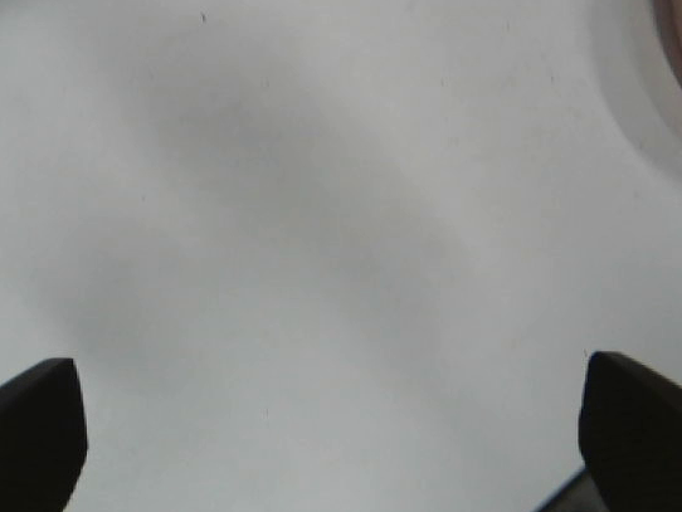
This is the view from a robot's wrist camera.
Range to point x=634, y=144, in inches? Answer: That's 11.2 inches.
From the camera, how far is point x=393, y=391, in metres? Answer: I'd estimate 0.259 metres.
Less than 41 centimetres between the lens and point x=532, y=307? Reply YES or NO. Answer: YES.
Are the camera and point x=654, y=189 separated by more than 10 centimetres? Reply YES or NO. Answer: YES.
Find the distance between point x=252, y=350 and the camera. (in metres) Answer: Maybe 0.245 metres.
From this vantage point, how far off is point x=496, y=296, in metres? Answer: Roughly 0.269 metres from the viewpoint.
